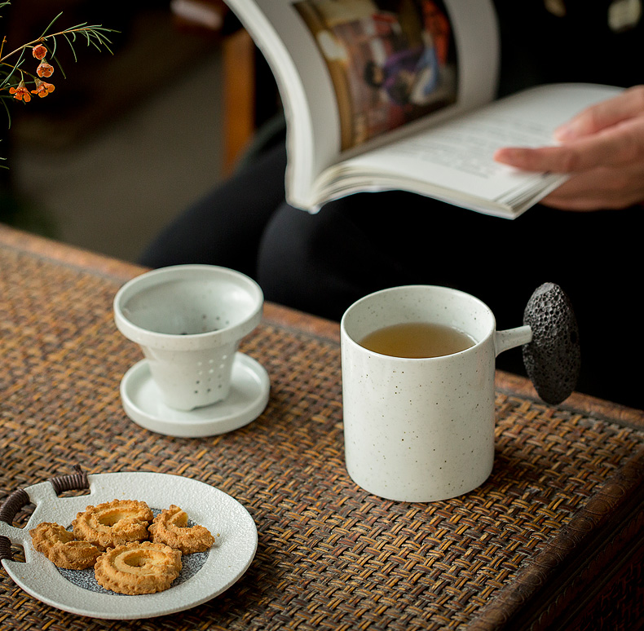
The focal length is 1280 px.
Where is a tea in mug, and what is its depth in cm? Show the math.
Pixel: (416, 340)
Endpoints: (359, 341), (474, 340)
Size in pixels = sqrt((474 - 359)**2 + (341 - 340)**2) = 115 px
Real size ~ 6.5 cm
Distance = focal length * real size / size in pixels = 1280 * 6.5 / 115 = 72.3 cm
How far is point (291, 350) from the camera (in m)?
0.874
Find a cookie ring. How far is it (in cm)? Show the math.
Pixel: (138, 567)
Endpoints: (94, 572), (181, 563)
Size in pixels = sqrt((181 - 94)**2 + (572 - 563)**2) = 87 px
Real size ~ 4.5 cm
Distance = focal length * real size / size in pixels = 1280 * 4.5 / 87 = 66.2 cm
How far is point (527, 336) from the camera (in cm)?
73.5
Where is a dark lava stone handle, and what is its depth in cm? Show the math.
Pixel: (552, 343)
Endpoints: (549, 283), (555, 403)
Size in pixels = sqrt((555 - 549)**2 + (403 - 283)**2) = 120 px
Real size ~ 6.9 cm
Distance = focal length * real size / size in pixels = 1280 * 6.9 / 120 = 73.6 cm
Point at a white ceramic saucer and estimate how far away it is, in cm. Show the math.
Pixel: (197, 417)
Endpoints: (124, 408), (267, 398)
Size in pixels = sqrt((267 - 124)**2 + (408 - 398)**2) = 143 px
Real size ~ 9.0 cm
Distance = focal length * real size / size in pixels = 1280 * 9.0 / 143 = 80.6 cm
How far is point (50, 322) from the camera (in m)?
0.901
